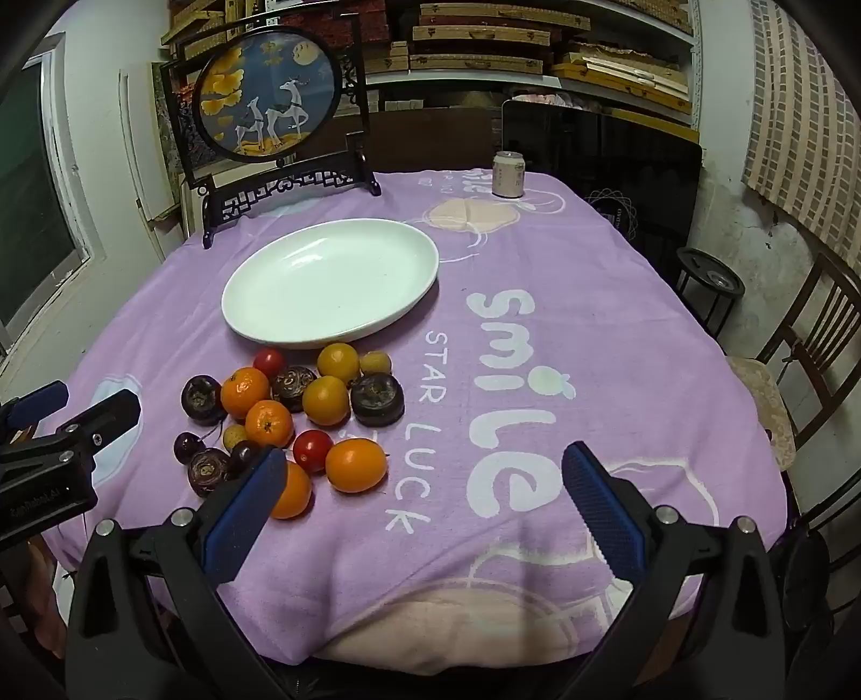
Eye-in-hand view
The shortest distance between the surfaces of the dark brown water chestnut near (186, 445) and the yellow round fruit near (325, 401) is 9 centimetres.
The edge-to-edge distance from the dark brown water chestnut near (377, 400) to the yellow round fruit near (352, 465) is 3 centimetres.
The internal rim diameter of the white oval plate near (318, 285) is 25 centimetres.
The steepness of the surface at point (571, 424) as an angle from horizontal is 0 deg.
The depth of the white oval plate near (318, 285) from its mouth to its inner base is 3 centimetres.
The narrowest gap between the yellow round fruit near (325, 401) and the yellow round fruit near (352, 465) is 3 centimetres.
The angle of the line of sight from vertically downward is 45 deg.
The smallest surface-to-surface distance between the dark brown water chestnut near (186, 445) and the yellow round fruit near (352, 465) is 11 centimetres.
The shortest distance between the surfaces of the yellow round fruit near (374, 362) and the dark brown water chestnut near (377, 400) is 1 centimetre.
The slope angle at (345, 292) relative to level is 3 deg.
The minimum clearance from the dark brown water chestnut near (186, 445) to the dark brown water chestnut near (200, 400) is 3 centimetres.
